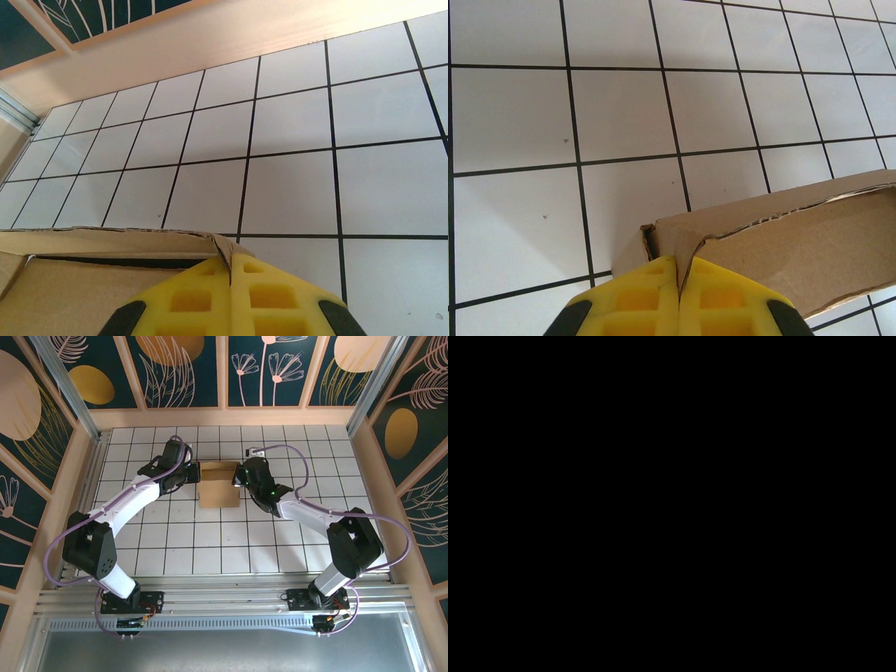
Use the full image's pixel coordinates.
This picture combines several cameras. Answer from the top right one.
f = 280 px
From the lens, the surface at (537, 277) is about 22.4 centimetres away.
From the camera's viewpoint, the farther of the surface at (625, 34) and the surface at (611, 195) is the surface at (625, 34).
The surface at (759, 149) sits 32.2 centimetres from the camera.
The depth at the surface at (589, 131) is 26.7 centimetres.
The depth of the surface at (875, 325) is 31.0 centimetres.
The surface at (533, 195) lies at roughly 23.8 centimetres from the camera.
